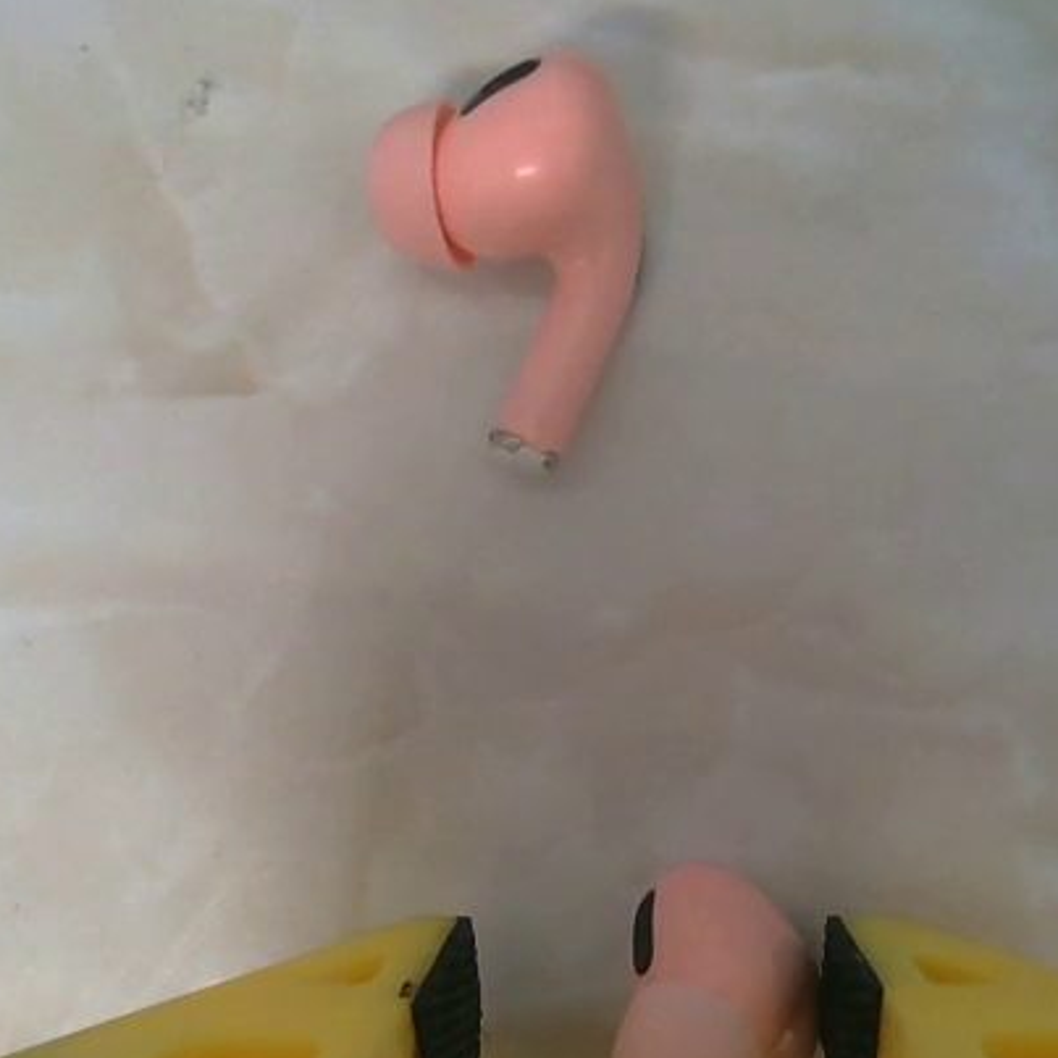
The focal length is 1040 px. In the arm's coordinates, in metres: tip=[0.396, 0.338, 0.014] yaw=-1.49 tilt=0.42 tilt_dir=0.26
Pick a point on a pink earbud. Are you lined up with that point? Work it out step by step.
Pink earbud: at (712, 1054)
Going straight down, the gripper lands at: (653, 968)
Offset right in the picture ≈ 0.005 m
Offset up in the picture ≈ -0.001 m
Picture right, in the arm's axes = (cos(yaw), sin(yaw)) = (cos(-1.49), sin(-1.49)) = (0.081, -0.997)
Picture up, in the arm's axes = (-sin(yaw), cos(yaw)) = (0.997, 0.081)
Move = offset right × picture right + offset up × picture up = 0.005 × (0.081, -0.997) + (-0.001) × (0.997, 0.081) = (-0.001, -0.005) m
Target = tip + move = (0.396, 0.338) + (-0.001, -0.005) = (0.395, 0.333) m
Distance to move = √((-0.001)² + (-0.005)²) = 0.005 m
Lined up (within 0.02 m)? 0.005 < 0.02, so yes
